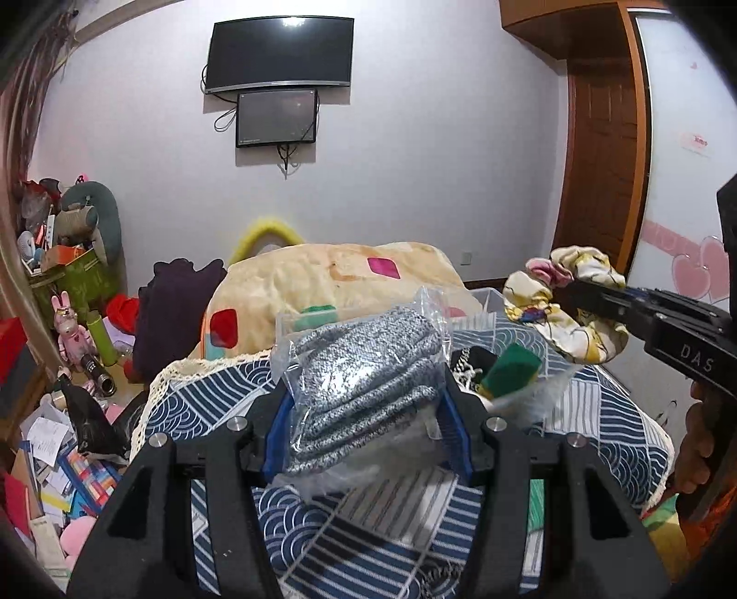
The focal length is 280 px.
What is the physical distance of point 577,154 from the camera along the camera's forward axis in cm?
152.8

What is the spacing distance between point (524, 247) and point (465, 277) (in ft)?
2.043

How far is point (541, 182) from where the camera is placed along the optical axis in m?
1.781

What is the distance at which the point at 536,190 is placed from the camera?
1807 millimetres

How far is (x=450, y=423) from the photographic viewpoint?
0.085 metres

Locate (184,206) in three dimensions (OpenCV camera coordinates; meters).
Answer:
(-0.970, -0.483, 1.204)

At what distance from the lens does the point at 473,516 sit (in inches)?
6.13

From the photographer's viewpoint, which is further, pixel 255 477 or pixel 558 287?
pixel 558 287

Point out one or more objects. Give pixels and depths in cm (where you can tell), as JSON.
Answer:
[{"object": "green sponge", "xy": [509, 369], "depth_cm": 21.7}, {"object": "wooden door", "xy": [599, 161]}, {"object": "blue patterned bedspread", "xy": [359, 521], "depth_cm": 16.2}]

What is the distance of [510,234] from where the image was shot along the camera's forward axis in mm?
1922

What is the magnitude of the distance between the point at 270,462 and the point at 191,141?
1567mm

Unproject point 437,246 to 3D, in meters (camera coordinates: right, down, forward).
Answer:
(0.445, -0.334, 1.789)

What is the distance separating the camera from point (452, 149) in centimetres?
149.2

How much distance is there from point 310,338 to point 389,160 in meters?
1.540

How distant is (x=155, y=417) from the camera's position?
0.223 meters

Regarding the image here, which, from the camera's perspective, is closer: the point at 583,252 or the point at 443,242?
the point at 583,252

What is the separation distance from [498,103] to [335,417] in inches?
80.99

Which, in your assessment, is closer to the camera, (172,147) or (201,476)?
(201,476)
